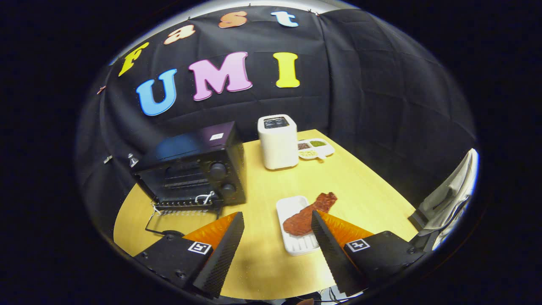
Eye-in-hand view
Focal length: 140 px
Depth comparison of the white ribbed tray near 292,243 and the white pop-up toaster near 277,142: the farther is the white pop-up toaster.
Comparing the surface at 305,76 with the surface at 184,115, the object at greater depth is the surface at 305,76.
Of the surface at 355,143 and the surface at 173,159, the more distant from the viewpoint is the surface at 355,143.
